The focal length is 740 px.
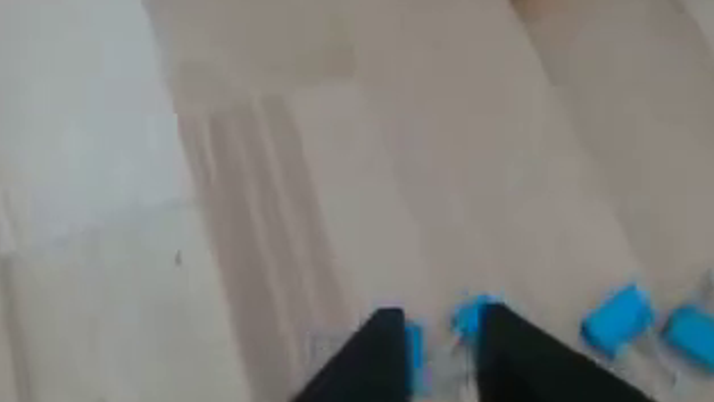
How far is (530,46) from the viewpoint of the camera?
18.0cm

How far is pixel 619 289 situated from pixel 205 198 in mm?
92

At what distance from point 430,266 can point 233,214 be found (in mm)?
45

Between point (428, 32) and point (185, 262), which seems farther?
point (428, 32)

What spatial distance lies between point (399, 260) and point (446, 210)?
16mm

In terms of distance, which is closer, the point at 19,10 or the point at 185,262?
the point at 185,262

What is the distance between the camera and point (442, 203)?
0.16 metres

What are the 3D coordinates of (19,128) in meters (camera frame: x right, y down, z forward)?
(-0.077, -0.017, 0.169)

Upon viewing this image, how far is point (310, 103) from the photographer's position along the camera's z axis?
0.567 feet

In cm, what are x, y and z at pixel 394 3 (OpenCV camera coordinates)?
(0.9, -4.9, 18.4)

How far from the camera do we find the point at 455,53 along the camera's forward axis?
17.9 centimetres

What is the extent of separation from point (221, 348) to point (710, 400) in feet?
0.33

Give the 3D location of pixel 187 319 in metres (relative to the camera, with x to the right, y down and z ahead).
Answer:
(-0.035, 0.025, 0.154)

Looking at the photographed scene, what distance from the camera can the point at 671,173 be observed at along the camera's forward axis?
168 mm

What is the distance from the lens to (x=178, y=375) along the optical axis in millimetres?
149

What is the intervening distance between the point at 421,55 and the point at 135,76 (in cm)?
6.8

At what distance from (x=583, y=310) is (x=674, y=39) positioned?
0.246 feet

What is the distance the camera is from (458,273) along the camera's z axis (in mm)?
158

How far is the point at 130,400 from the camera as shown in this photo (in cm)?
14.7

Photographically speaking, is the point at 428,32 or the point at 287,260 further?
the point at 428,32

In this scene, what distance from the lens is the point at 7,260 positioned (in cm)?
15.8
